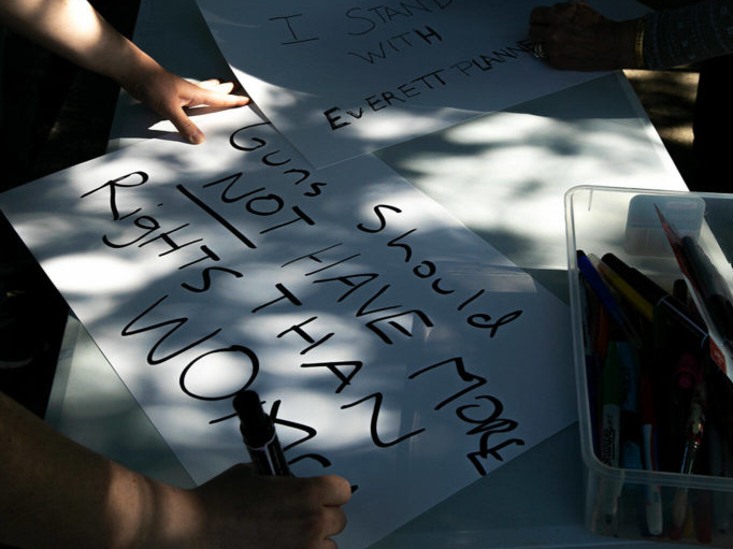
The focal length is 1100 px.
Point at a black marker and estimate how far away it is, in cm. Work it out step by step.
Pixel: (259, 435)
Edges: (241, 391), (276, 474)
Size in pixels = sqrt((276 - 241)^2 + (474 - 391)^2) = 90 px
Real size: about 7.1 cm
Depth = focal length * real size / size in pixels = 1100 * 7.1 / 90 = 86.8 cm
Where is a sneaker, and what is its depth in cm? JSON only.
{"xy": [3, 337], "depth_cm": 188.9}
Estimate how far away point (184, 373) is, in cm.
98.4
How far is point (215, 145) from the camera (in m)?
1.247
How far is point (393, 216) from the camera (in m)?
1.140
